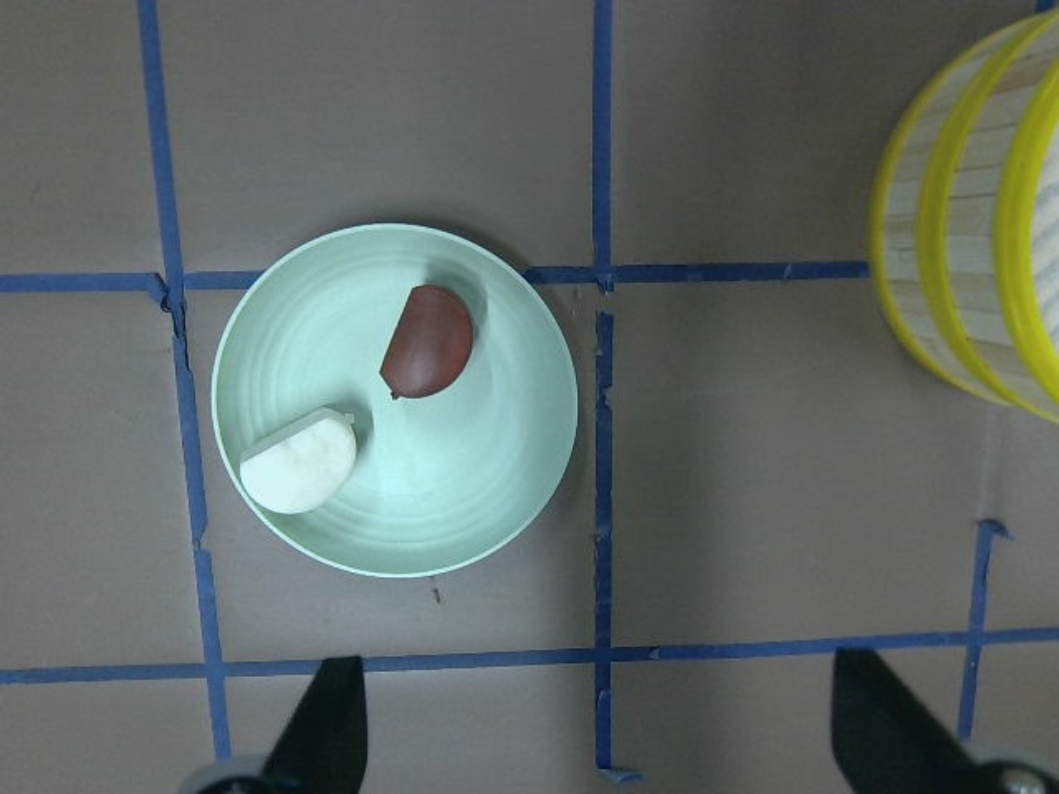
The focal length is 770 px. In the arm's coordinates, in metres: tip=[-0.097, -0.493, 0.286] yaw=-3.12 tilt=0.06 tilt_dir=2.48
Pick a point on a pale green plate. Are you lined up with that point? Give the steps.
Pale green plate: pixel (460, 463)
Where the gripper would land: (533, 423)
Offset right in the image ≈ -0.044 m
Offset up in the image ≈ -0.025 m
Image right, in the arm's axes = (cos(yaw), sin(yaw)) = (cos(-3.12), sin(-3.12)) = (-1.000, -0.022)
Image up, in the arm's axes = (-sin(yaw), cos(yaw)) = (0.022, -1.000)
Move = offset right × image right + offset up × image up = -0.044 × (-1.000, -0.022) + (-0.025) × (0.022, -1.000) = (0.043, 0.026) m
Goal = tip + move = (-0.097, -0.493) + (0.043, 0.026) = (-0.054, -0.467) m
Length of the move = √(0.043² + 0.026²) = 0.050 m
Lined up (within 0.02 m)? 0.050 ≥ 0.02, so no
